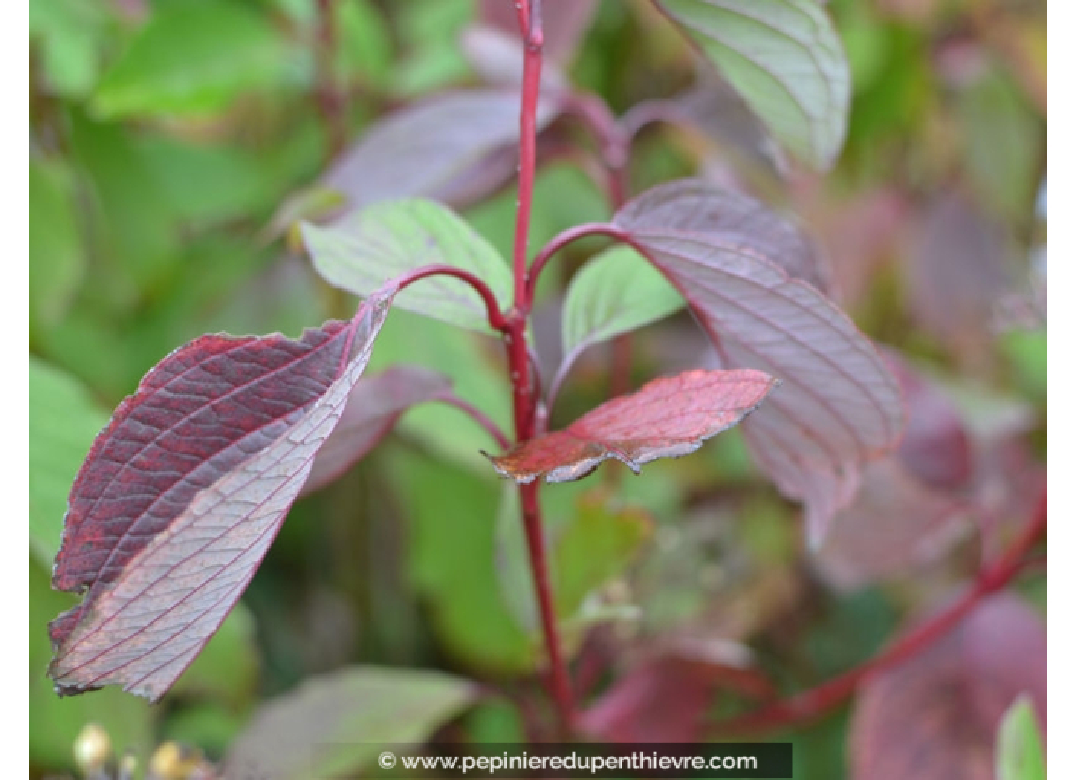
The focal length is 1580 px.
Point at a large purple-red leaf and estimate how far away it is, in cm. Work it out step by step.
Position in the image: (193, 496)
Edge pixels: (61, 692), (379, 294)
Apparent span = sqrt((379 - 61)^2 + (692 - 294)^2) = 509 px
Actual span: about 8.1 cm
Distance = focal length * actual span / apparent span = 1580 * 8.1 / 509 = 25.1 cm
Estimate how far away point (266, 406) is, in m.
0.257
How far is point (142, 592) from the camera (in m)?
0.248
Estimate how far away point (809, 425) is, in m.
0.311
